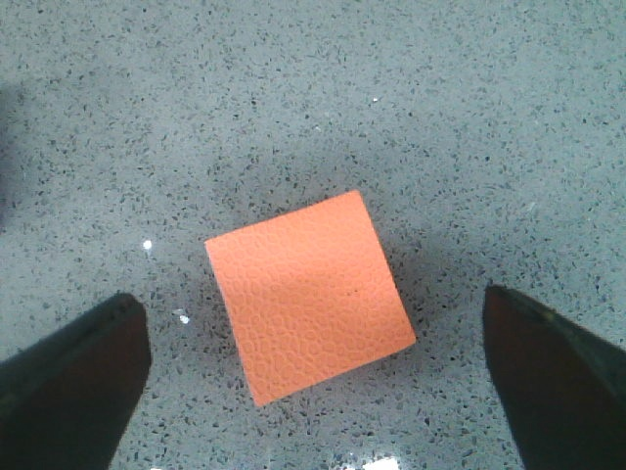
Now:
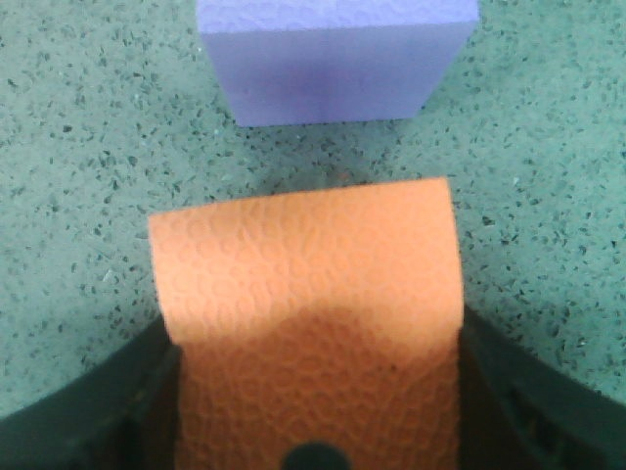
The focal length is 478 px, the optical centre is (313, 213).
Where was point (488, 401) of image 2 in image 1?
on the gripper
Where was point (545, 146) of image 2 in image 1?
[89, 247]
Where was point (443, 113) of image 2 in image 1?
[17, 233]
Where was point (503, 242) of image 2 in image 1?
[54, 320]
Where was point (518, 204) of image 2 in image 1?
[67, 291]
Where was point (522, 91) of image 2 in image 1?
[75, 210]
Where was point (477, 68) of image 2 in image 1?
[44, 198]
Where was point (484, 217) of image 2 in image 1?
[42, 304]
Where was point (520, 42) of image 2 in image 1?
[75, 176]
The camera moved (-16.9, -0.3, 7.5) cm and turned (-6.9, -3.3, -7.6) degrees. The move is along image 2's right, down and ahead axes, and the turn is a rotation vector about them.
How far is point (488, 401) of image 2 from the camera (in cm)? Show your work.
In image 1: it moves with the camera, so can't triangulate
Depth by eye ~ 8.0 cm
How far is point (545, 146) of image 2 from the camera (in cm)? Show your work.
In image 1: (89, 247)
Lens distortion: small
With the camera's turn undone = (89, 247) rotated by (6.9, 3.3, 7.6) degrees = (123, 162)
Parallax in x = 123 - 545 = -422 px
Pixels from centre = 123 - 313 = -190 px
Depth = (focal length * move right - pixels from centre * move ahead) / parallax = (478 * (-16.9) - (-190) * 7.5) / (-422) = (-8078.2 - (-1425)) / (-422) = -6653.2 / (-422) = 15.8 cm
